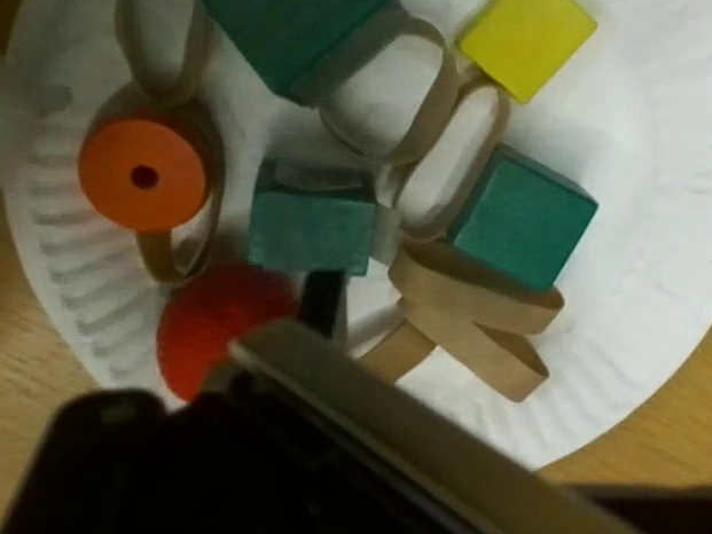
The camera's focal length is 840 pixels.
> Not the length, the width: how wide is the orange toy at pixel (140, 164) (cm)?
3.4
